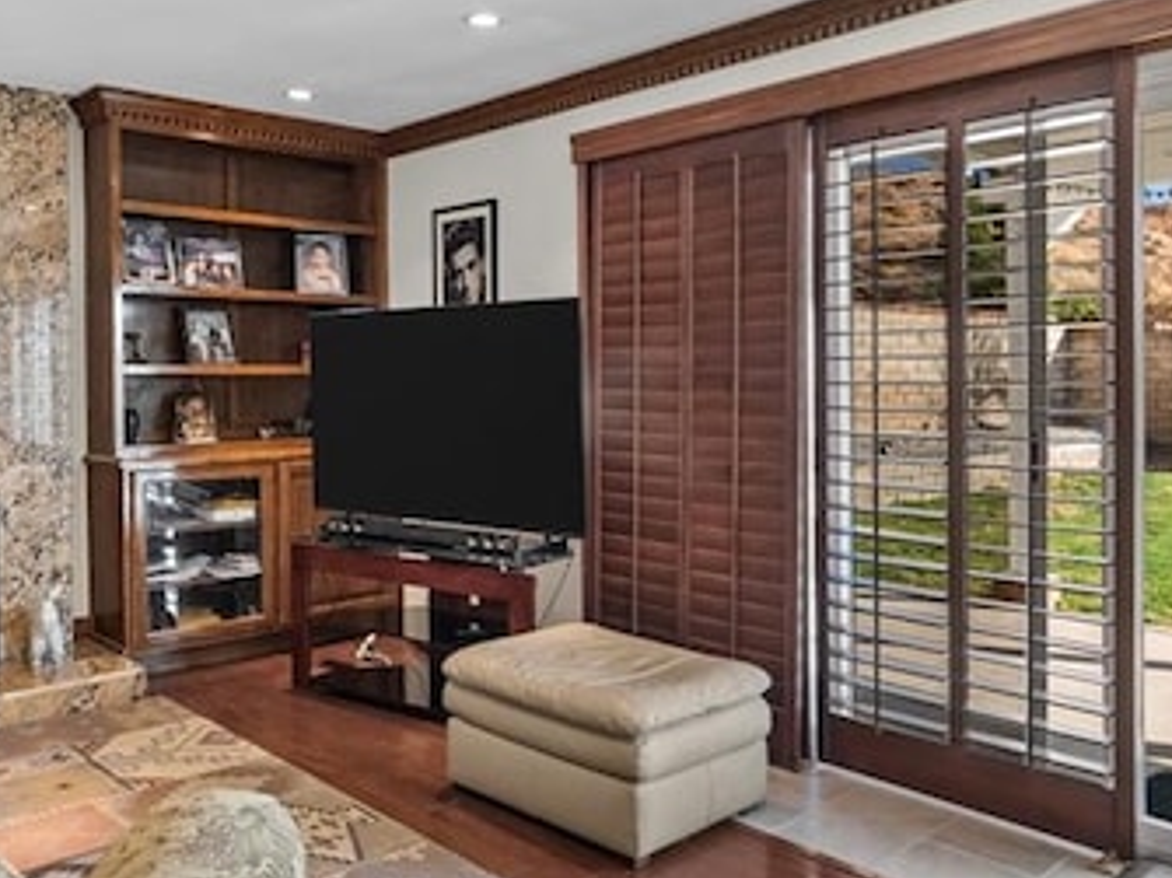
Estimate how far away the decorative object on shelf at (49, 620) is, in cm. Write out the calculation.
Opposite edges: (52, 578), (51, 673)
Physical size ≈ 38.6 cm
Size in the image = sqrt((52 - 51)^2 + (673 - 578)^2) = 95 px
Focal length ≈ 1050 px
Distance from the camera = focal length * physical size / size in the image = 1050 * 38.6 / 95 = 426.6 cm
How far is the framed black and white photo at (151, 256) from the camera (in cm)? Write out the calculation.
Opposite edges: (148, 219), (148, 285)
Physical size ≈ 29.8 cm
Size in the image = 285 - 219 = 66 px
Distance from the camera = focal length * physical size / size in the image = 1050 * 29.8 / 66 = 474.1 cm
